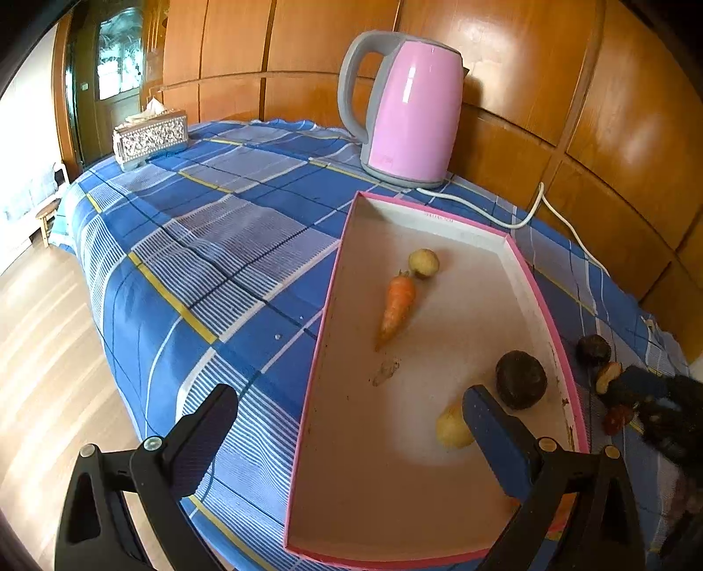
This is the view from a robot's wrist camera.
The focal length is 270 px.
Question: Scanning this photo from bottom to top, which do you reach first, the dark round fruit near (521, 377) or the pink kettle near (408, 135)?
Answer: The dark round fruit.

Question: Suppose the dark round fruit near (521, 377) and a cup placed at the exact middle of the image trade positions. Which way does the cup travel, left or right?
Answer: Right.

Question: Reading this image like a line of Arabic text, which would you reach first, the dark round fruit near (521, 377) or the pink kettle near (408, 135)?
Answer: The dark round fruit.

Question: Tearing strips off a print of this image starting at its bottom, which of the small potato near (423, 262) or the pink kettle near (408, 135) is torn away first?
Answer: The small potato.

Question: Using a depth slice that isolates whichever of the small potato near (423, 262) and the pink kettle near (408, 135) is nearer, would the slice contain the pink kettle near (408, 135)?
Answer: No.

